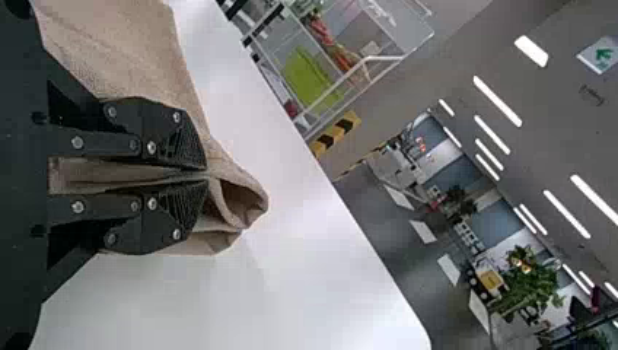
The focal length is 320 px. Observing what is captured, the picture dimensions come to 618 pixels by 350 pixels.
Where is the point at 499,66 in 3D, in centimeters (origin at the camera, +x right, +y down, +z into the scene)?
(280.3, -162.3, 474.7)

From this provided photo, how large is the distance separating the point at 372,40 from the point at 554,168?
17.279ft

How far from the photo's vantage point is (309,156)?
659 millimetres

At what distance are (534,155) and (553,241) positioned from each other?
17.312ft

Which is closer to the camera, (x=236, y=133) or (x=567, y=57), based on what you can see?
(x=236, y=133)

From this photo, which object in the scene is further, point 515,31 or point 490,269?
point 490,269

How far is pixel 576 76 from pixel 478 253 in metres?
7.998

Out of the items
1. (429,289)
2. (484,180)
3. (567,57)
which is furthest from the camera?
(484,180)

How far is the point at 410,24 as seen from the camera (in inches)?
71.03

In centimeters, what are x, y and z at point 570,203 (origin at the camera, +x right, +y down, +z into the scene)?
(518.5, 60.2, 632.9)

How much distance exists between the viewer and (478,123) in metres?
7.959

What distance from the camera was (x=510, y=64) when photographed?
4422 mm

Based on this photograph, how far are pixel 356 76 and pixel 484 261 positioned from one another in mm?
8461

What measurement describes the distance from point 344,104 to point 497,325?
6459mm

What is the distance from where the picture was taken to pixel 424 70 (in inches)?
91.30

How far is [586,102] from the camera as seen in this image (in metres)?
3.501

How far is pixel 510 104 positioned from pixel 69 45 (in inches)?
251.26

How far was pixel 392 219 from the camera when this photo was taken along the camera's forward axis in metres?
5.394

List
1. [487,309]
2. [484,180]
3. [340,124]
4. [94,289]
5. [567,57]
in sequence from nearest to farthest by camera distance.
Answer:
1. [94,289]
2. [340,124]
3. [567,57]
4. [487,309]
5. [484,180]

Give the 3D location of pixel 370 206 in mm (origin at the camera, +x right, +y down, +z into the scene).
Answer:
(847, 485, 4703)

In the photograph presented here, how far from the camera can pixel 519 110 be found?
5291 mm

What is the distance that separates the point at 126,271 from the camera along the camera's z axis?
0.619 ft

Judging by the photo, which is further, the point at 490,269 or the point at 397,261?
the point at 490,269
